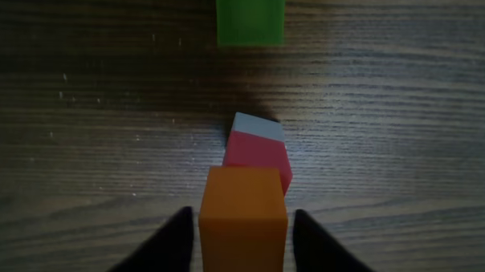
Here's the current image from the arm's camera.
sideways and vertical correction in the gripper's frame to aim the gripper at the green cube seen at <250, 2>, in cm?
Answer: It's 0.1 cm right and 7.4 cm up.
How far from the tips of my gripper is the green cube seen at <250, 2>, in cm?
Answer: Around 8.4 cm, I'd say.
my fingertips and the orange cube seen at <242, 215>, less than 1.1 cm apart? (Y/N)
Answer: N
